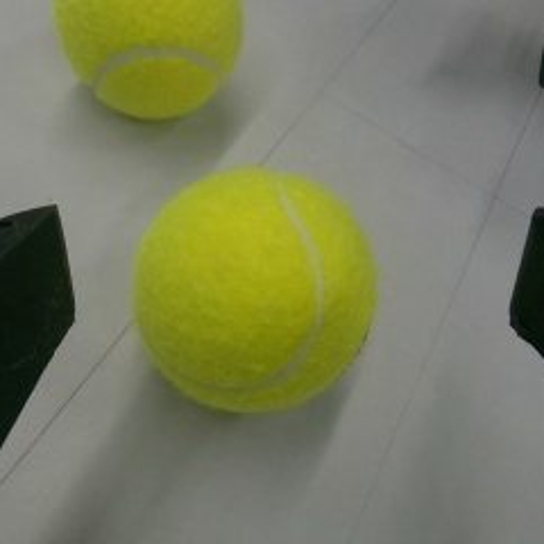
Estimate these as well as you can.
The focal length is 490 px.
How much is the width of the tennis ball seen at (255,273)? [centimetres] 6.0
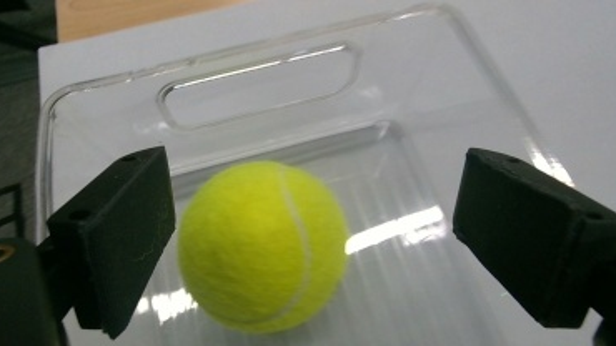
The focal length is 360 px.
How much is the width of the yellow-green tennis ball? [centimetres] 5.9
